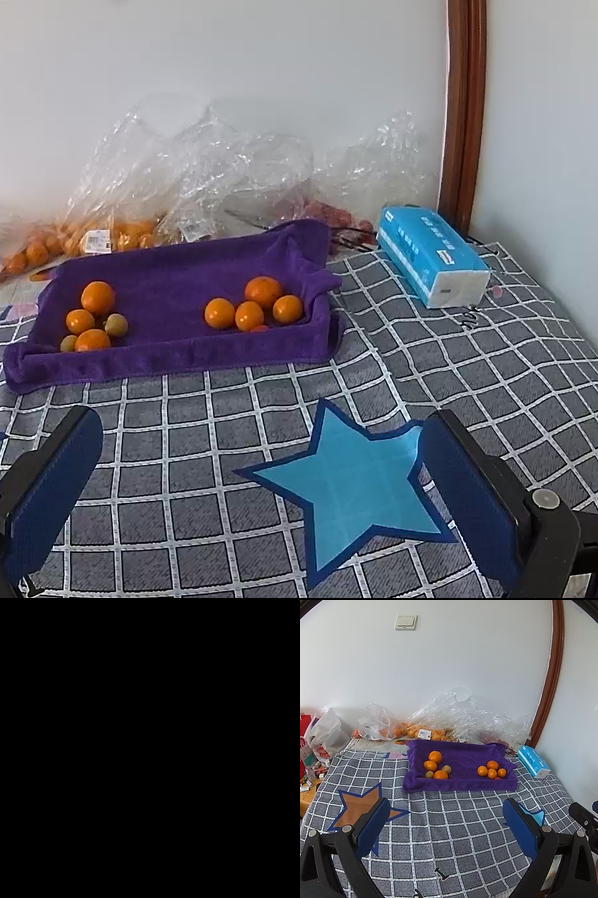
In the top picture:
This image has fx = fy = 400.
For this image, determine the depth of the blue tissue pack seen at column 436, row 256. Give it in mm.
450 mm
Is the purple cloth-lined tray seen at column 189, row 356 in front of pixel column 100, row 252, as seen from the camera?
yes
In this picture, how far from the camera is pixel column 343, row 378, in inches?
14.9 in
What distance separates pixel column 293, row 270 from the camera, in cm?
50.3 cm
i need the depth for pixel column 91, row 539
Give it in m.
0.235 m
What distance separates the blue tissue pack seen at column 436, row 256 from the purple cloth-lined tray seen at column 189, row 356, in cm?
29.4 cm
